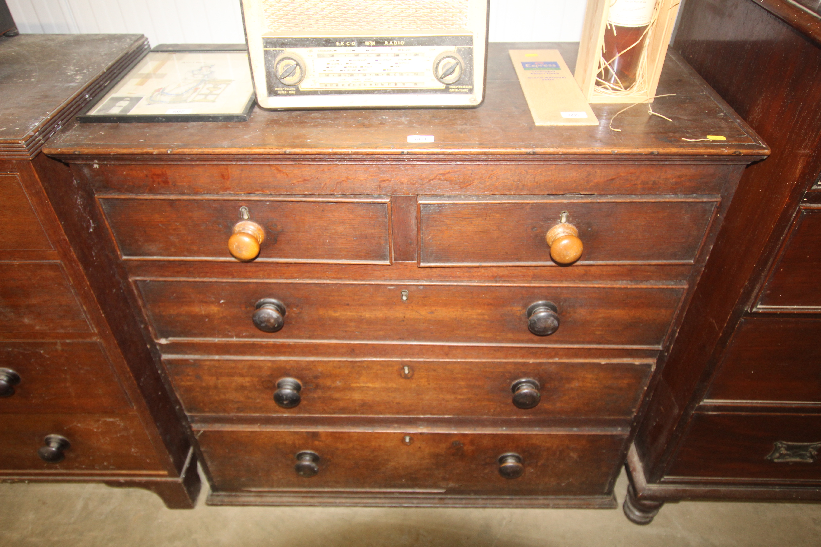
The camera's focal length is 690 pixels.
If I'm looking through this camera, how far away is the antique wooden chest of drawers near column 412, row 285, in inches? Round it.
About 47 in from the camera.

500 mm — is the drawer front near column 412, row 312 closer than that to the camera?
No.

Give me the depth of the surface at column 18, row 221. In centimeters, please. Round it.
109 cm, roughly.

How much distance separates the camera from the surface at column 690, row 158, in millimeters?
That's 1036 mm.

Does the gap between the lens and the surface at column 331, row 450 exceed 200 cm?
No.

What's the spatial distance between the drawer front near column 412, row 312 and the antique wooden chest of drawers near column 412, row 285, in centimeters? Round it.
Roughly 6 cm.

